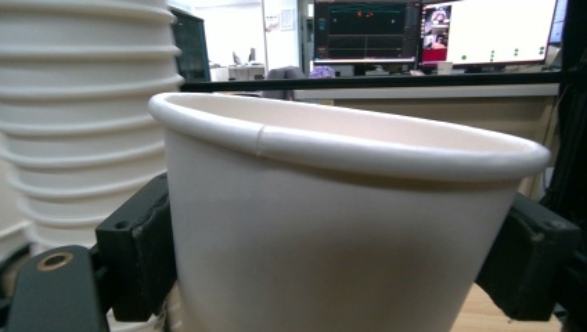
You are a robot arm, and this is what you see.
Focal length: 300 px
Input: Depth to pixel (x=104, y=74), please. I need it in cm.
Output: 12.3
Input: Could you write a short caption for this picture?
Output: A white cup held between two black gripper fingers, with a tall stack of cups beside it.
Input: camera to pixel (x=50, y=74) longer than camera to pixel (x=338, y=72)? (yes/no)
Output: No
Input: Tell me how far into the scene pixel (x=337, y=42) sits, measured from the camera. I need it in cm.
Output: 169.6
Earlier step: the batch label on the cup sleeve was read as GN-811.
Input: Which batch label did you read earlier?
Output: The batch label read earlier was GN-811.
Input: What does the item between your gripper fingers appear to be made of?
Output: It appears to be made of paper or thin card.
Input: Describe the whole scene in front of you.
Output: A white cup with a rolled rim is between your black gripper fingers, and a tall stack of similar white cups stands on the left. Behind them is an indoor space that looks like an office or lab, with screens lit up at the top right. A light wood-coloured surface shows at the lower right.
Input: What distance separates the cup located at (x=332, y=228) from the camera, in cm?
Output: 4.9
